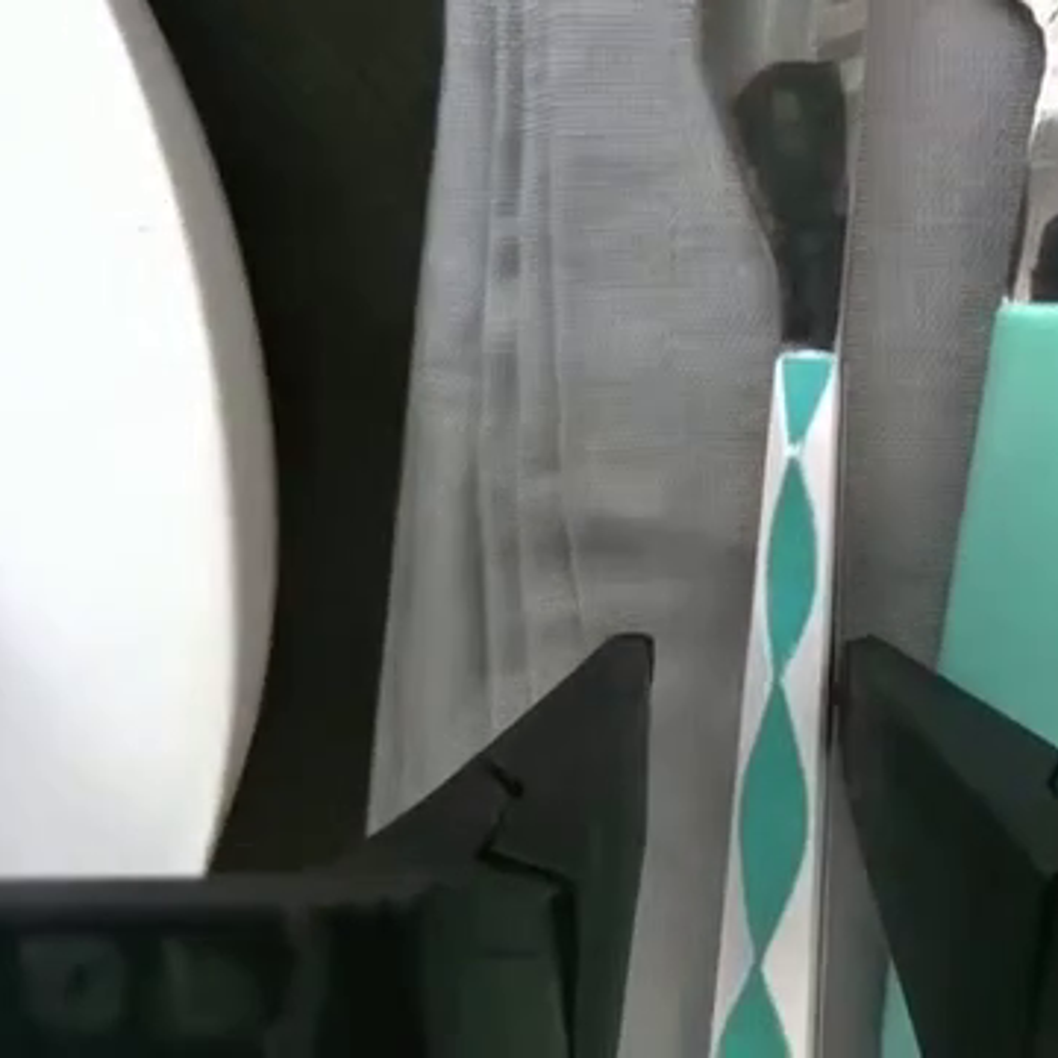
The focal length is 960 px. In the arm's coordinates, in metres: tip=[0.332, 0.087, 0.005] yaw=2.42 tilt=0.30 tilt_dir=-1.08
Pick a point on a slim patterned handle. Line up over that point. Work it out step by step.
Slim patterned handle: pixel (774, 589)
Spot straight below the gripper: (766, 687)
Offset right in the picture ≈ 0.001 m
Offset up in the picture ≈ 0.011 m
Picture right, in the arm's axes = (cos(yaw), sin(yaw)) = (cos(2.42), sin(2.42)) = (-0.751, 0.661)
Picture up, in the arm's axes = (-sin(yaw), cos(yaw)) = (-0.661, -0.751)
Move = offset right * picture right + offset up * picture up = 0.001 * (-0.751, 0.661) + 0.011 * (-0.661, -0.751) = (-0.008, -0.008) m
Goal = tip + move = (0.332, 0.087) + (-0.008, -0.008) = (0.324, 0.079) m
Distance to move = sqrt((-0.008)^2 + (-0.008)^2) = 0.011 m
Lined up already (within 0.02 m)? 0.011 < 0.02, so yes
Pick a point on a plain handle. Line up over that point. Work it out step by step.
Plain handle: pixel (1041, 468)
Spot straight below the gripper: (766, 687)
Offset right in the picture ≈ 0.027 m
Offset up in the picture ≈ 0.027 m
Picture right, in the arm's axes = (cos(yaw), sin(yaw)) = (cos(2.42), sin(2.42)) = (-0.751, 0.661)
Picture up, in the arm's axes = (-sin(yaw), cos(yaw)) = (-0.661, -0.751)
Move = offset right * picture right + offset up * picture up = 0.027 * (-0.751, 0.661) + 0.027 * (-0.661, -0.751) = (-0.038, -0.002) m
Goal = tip + move = (0.332, 0.087) + (-0.038, -0.002) = (0.294, 0.085) m
Distance to move = sqrt((-0.038)^2 + (-0.002)^2) = 0.038 m
Lined up already (within 0.02 m)? 0.038 >= 0.02, so no
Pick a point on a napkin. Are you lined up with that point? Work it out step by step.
Napkin: pixel (533, 442)
Spot straight below the gripper: (766, 687)
Offset right in the picture ≈ -0.030 m
Offset up in the picture ≈ 0.026 m
Picture right, in the arm's axes = (cos(yaw), sin(yaw)) = (cos(2.42), sin(2.42)) = (-0.751, 0.661)
Picture up, in the arm's axes = (-sin(yaw), cos(yaw)) = (-0.661, -0.751)
Move = offset right * picture right + offset up * picture up = -0.030 * (-0.751, 0.661) + 0.026 * (-0.661, -0.751) = (0.005, -0.039) m
Goal = tip + move = (0.332, 0.087) + (0.005, -0.039) = (0.337, 0.048) m
Distance to move = sqrt(0.005^2 + (-0.039)^2) = 0.039 m
Lined up (within 0.02 m)? 0.039 >= 0.02, so no
